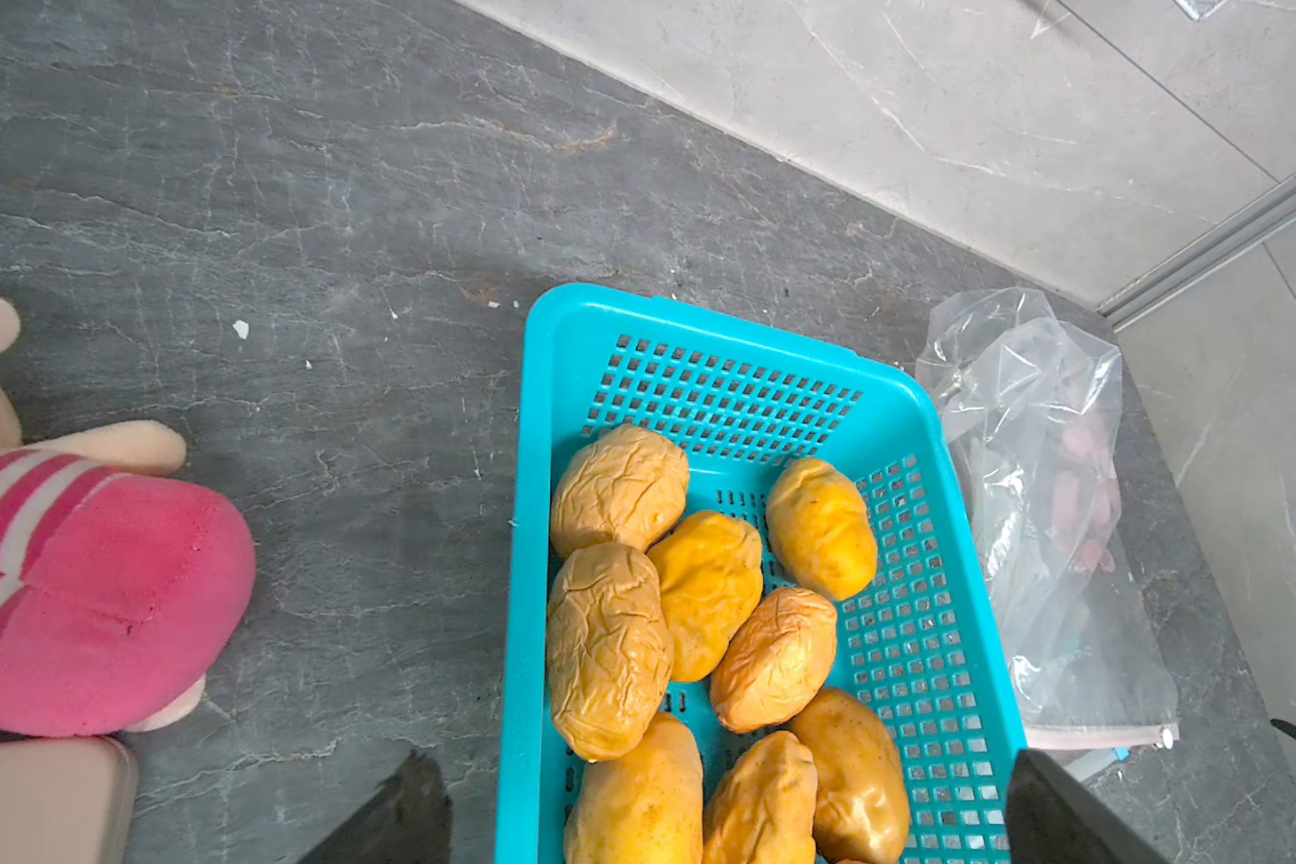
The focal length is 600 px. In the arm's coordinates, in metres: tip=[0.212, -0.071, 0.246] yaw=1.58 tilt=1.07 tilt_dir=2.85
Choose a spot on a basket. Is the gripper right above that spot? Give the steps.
Basket: pixel (758, 396)
Where the gripper would land: (538, 812)
Error right in the image ≈ 0.109 m
Error up in the image ≈ 0.214 m
Image right, in the arm's axes = (cos(yaw), sin(yaw)) = (cos(1.58), sin(1.58)) = (-0.009, 1.000)
Image up, in the arm's axes = (-sin(yaw), cos(yaw)) = (-1.000, -0.009)
Move = error right · image right + error up · image up = 0.109 · (-0.009, 1.000) + 0.214 · (-1.000, -0.009) = (-0.215, 0.107) m
New position = tip + move = (0.212, -0.071) + (-0.215, 0.107) = (-0.003, 0.036) m
Distance to move = √((-0.215)² + 0.107²) = 0.240 m
Lined up (within 0.02 m)? 0.240 ≥ 0.02, so no
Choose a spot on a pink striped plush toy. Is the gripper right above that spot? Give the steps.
Pink striped plush toy: pixel (66, 574)
Where the gripper would land: (538, 812)
Error right in the image ≈ -0.153 m
Error up in the image ≈ 0.062 m
Image right, in the arm's axes = (cos(yaw), sin(yaw)) = (cos(1.58), sin(1.58)) = (-0.009, 1.000)
Image up, in the arm's axes = (-sin(yaw), cos(yaw)) = (-1.000, -0.009)
Move = error right · image right + error up · image up = -0.153 · (-0.009, 1.000) + 0.062 · (-1.000, -0.009) = (-0.061, -0.154) m
New position = tip + move = (0.212, -0.071) + (-0.061, -0.154) = (0.151, -0.225) m
Distance to move = √((-0.061)² + (-0.154)²) = 0.166 m
Lined up (within 0.02 m)? 0.166 ≥ 0.02, so no
